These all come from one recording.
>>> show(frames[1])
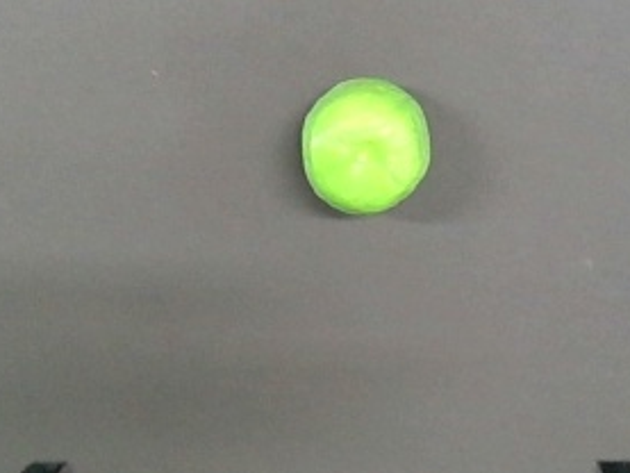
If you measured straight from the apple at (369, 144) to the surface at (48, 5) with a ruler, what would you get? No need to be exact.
about 22 centimeters
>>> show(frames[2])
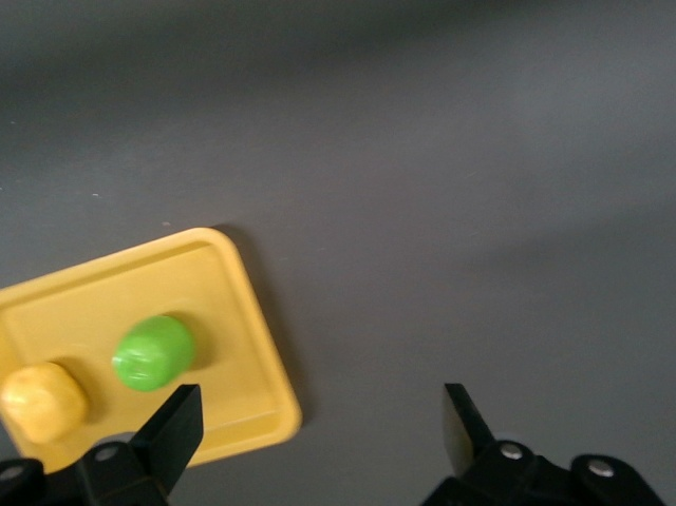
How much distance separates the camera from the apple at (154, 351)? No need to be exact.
about 40 centimeters
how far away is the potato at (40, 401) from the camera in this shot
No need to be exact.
about 43 centimeters
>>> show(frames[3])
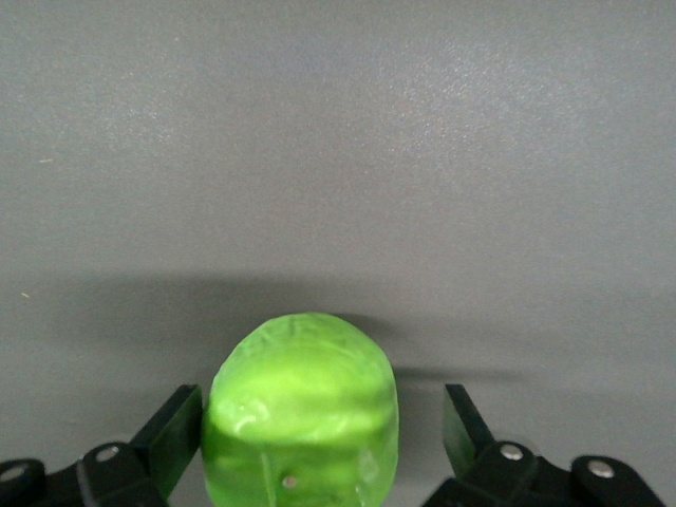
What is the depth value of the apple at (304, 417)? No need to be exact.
about 12 centimeters
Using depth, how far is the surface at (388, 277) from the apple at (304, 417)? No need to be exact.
about 8 centimeters
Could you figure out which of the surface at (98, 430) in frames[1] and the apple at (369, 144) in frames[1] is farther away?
the surface at (98, 430) in frames[1]
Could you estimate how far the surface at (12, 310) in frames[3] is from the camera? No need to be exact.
about 18 centimeters
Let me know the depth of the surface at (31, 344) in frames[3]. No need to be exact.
about 19 centimeters
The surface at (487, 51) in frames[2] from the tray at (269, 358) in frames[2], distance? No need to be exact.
about 39 centimeters
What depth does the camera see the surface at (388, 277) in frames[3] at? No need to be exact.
about 18 centimeters
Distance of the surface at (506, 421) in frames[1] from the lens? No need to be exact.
about 56 centimeters
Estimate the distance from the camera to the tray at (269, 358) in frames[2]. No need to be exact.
about 44 centimeters
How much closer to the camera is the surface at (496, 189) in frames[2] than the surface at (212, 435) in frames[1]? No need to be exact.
15 centimeters
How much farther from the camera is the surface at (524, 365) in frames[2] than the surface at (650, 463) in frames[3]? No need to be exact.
29 centimeters
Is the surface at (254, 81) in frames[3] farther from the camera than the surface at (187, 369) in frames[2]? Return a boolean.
false
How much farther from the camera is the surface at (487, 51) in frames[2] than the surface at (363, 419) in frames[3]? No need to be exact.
28 centimeters
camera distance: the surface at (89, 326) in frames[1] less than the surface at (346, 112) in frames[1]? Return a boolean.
false
